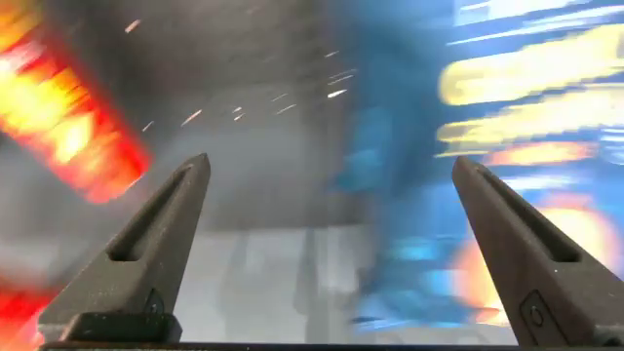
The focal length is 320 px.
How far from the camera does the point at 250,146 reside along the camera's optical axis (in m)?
0.421

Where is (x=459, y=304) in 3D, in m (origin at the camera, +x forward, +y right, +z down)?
(0.218, 0.103, 0.089)

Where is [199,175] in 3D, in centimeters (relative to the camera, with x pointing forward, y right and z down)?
(10.9, -3.8, 0.0)

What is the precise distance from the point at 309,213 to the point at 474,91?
0.211m

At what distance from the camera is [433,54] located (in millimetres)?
165

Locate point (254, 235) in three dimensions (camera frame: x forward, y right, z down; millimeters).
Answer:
(328, -56, 62)

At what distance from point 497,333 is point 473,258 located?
0.086 metres

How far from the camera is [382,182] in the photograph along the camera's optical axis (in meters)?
0.227

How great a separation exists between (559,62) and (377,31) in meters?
0.103

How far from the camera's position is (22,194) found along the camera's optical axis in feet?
1.384

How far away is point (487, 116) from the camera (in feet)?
0.577

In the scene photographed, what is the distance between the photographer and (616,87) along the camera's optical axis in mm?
191

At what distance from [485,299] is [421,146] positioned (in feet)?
0.392

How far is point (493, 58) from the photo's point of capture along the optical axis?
0.164m

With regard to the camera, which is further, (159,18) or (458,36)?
(159,18)

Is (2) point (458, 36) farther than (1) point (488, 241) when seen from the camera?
Yes

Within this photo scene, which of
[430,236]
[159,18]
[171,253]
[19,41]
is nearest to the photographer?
[171,253]

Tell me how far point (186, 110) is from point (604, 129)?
39.3cm

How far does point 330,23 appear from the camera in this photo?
31.8cm

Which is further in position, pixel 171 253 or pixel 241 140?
pixel 241 140

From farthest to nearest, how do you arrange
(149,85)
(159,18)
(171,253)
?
(149,85) → (159,18) → (171,253)

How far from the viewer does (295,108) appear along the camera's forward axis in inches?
15.50

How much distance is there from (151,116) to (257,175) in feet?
0.513
